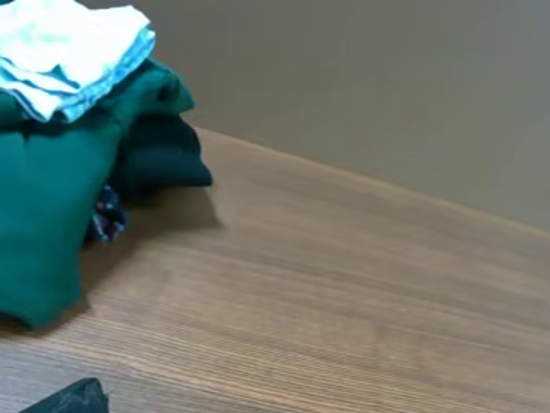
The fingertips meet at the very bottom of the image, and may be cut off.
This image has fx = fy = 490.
(1) How should I move — left/right, up/down — so the gripper aims at the white cloth @ 42,50 in cm? Just the number. Use signs: + is left and up.
Solution: [+20.4, +4.0]
(2) tcp to the white cloth @ 42,50 along the approach axis, how far
Use cm. Just the number.
Solution: 27.1
